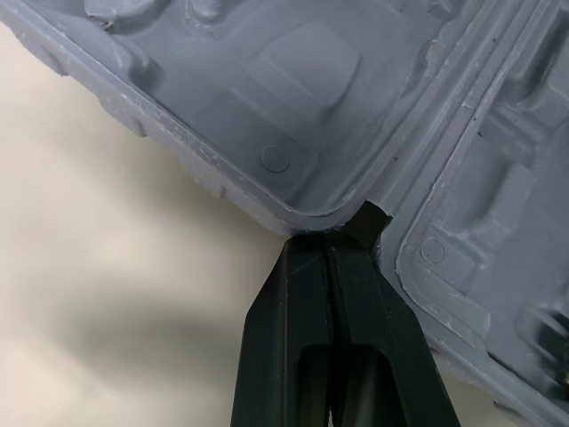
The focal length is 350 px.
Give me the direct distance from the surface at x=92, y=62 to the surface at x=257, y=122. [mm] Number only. 45
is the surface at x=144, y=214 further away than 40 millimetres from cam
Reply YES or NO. YES.
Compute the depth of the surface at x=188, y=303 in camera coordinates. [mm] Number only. 89
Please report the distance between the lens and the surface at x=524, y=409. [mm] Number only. 81
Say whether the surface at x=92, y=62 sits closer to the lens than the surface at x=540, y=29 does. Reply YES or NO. YES.
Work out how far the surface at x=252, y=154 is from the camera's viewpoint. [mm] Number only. 99
